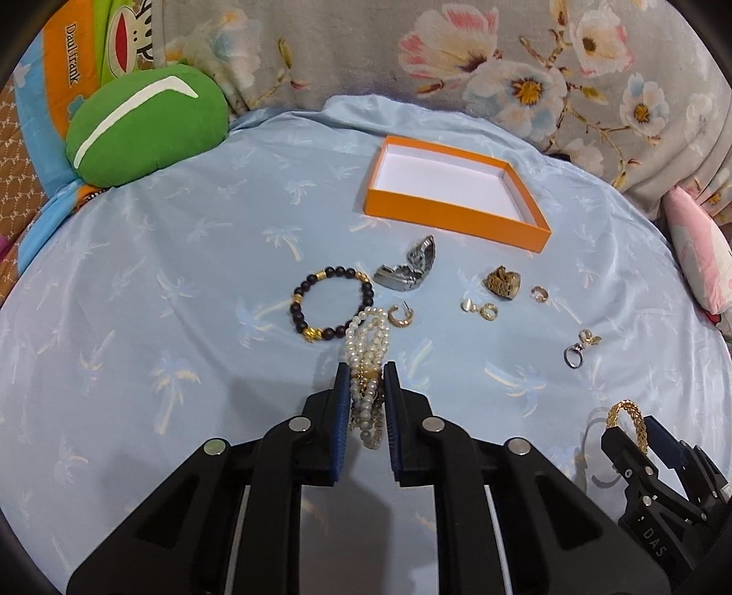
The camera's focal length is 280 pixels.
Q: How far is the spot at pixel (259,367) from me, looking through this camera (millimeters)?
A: ~161 millimeters.
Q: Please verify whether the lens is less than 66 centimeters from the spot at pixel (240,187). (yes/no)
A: Yes.
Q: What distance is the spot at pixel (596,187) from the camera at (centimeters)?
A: ~41.5 centimeters.
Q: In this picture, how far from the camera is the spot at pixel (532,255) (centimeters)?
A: ~27.5 centimeters.
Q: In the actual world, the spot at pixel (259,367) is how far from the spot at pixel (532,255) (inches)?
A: ~11.5 inches.
